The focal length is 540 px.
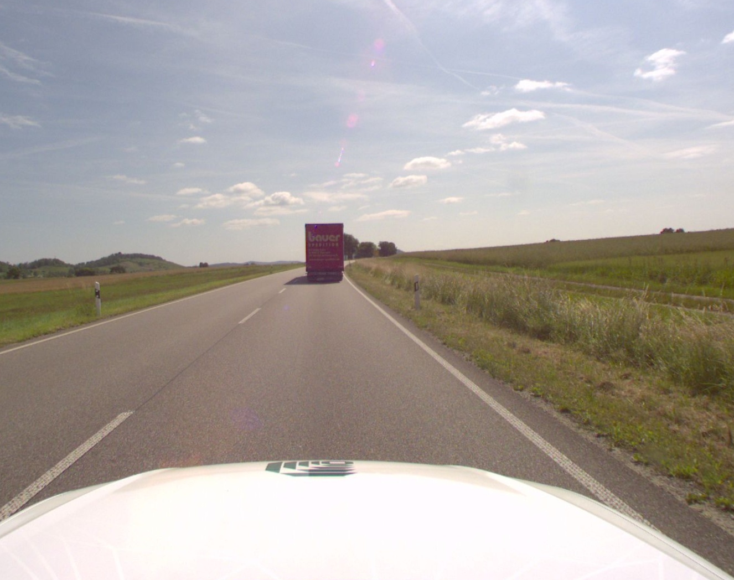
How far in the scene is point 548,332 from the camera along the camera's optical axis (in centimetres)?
1020

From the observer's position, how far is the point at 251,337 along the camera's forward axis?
412 inches

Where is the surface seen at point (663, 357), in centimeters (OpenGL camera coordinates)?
(372, -83, -745)

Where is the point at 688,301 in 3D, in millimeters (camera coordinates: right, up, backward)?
(8411, -245, -15531)

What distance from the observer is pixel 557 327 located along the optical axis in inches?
397

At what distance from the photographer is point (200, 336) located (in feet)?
35.4

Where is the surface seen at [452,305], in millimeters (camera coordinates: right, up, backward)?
(2554, -446, -17353)

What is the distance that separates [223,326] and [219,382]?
5875 mm

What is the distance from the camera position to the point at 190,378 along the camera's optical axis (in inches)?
268

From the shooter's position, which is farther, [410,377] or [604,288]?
[604,288]

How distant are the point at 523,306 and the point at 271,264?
181 ft

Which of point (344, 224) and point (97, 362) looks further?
point (344, 224)

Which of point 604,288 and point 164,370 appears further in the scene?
point 604,288

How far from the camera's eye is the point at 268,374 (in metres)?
7.17

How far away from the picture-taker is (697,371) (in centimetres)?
665

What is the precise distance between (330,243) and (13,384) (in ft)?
94.4

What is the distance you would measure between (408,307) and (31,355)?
33.1 feet

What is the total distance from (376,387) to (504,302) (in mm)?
6402

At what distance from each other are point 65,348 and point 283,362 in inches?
179

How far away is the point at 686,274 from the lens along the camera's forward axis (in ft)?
63.9

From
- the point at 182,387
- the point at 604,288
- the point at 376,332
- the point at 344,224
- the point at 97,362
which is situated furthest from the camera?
the point at 344,224

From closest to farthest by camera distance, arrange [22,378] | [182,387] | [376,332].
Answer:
[182,387]
[22,378]
[376,332]

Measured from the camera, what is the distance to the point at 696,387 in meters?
6.48
